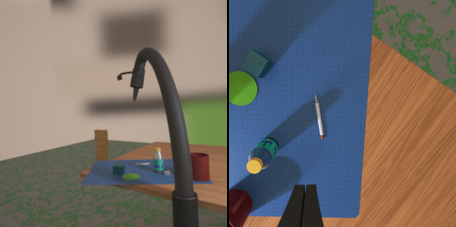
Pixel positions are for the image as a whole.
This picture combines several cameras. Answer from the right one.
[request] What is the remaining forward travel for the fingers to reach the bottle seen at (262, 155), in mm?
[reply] 266
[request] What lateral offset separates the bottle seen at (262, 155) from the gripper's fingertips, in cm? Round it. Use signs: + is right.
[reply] -11
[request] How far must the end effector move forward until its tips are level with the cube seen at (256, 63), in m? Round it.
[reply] 0.36
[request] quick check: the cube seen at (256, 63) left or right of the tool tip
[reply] left
